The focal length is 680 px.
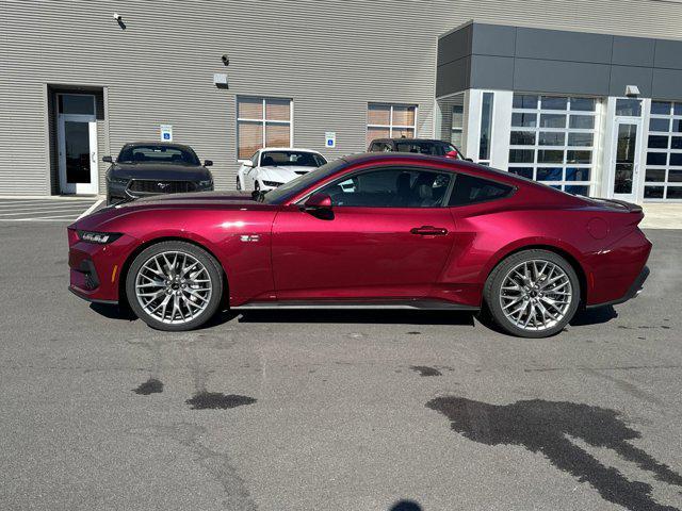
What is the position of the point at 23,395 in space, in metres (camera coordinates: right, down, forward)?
(-1.94, 0.86, 4.13)

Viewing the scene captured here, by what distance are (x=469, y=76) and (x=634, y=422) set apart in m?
16.2

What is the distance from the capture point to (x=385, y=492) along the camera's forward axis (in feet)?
10.1

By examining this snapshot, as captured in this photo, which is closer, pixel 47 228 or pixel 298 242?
pixel 298 242

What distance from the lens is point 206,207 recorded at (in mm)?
5621

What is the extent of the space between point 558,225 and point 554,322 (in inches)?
32.3

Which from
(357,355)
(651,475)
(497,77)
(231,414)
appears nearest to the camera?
(651,475)

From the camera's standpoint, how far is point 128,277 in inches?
217

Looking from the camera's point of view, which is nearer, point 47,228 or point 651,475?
point 651,475

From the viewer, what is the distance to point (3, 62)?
62.2ft

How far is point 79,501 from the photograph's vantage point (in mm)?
2936

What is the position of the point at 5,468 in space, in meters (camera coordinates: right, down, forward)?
(-1.59, 1.01, 3.21)

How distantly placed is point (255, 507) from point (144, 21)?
19061 mm

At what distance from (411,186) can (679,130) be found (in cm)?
1874

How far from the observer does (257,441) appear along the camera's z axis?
11.8 ft

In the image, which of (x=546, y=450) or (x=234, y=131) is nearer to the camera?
(x=546, y=450)

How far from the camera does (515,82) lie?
62.8ft

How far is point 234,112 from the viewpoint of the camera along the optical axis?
66.7ft

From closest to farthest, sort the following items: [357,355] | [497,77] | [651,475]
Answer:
[651,475]
[357,355]
[497,77]

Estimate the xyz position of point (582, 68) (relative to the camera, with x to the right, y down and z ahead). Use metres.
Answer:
(7.00, -5.43, 19.61)

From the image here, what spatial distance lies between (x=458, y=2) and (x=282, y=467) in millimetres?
20469

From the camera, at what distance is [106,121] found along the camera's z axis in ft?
64.3

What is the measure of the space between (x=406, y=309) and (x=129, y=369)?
2.26m
